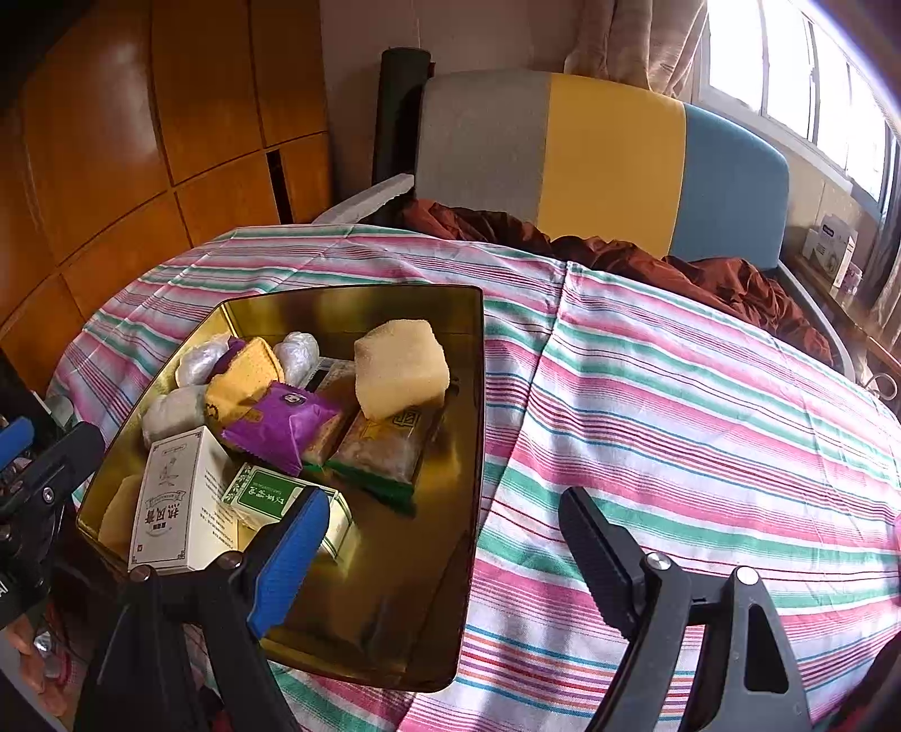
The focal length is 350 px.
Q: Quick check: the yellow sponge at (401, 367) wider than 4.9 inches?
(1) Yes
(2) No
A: 2
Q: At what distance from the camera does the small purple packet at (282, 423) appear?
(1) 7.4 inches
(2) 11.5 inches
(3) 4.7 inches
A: 1
